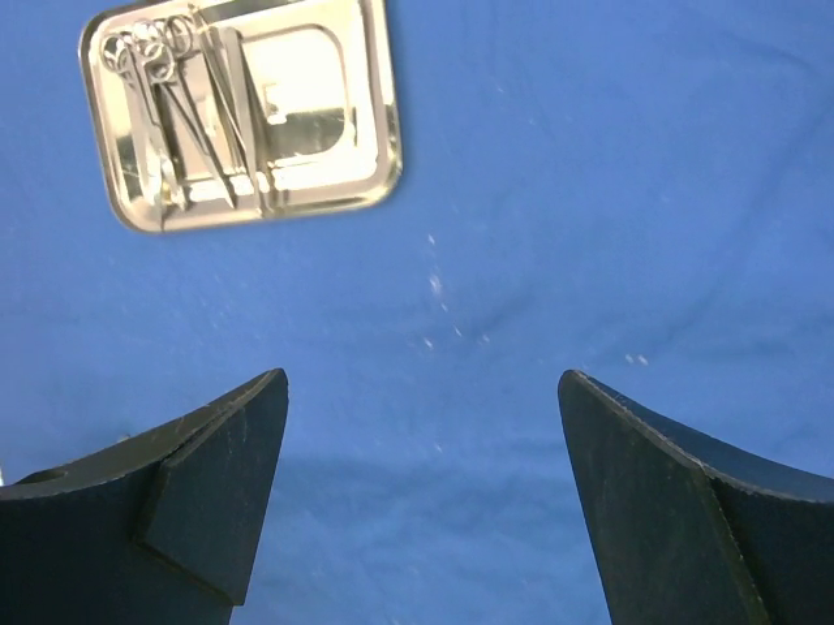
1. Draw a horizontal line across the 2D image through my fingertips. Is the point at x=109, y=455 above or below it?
The point at x=109, y=455 appears below the fingertips in the 2D image.
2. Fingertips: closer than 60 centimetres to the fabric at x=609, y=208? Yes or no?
yes
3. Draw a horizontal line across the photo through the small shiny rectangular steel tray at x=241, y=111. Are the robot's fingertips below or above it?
The robot's fingertips appear below the small shiny rectangular steel tray at x=241, y=111 in the photo.
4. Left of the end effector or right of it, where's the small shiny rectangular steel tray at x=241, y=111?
Left for the small shiny rectangular steel tray at x=241, y=111.
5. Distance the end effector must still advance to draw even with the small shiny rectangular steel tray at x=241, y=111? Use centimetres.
Close to 27.3 centimetres.
